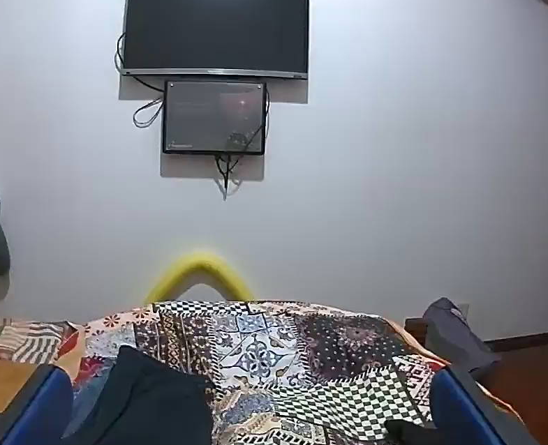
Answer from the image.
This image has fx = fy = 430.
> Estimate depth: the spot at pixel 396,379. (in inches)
roughly 31.3 in
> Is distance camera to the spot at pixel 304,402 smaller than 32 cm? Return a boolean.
false
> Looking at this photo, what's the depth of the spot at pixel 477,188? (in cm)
roughly 192.5 cm
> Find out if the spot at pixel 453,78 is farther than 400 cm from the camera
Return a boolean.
false
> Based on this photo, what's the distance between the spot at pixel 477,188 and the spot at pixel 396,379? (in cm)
roughly 143.6 cm
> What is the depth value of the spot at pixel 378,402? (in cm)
roughly 74.5 cm
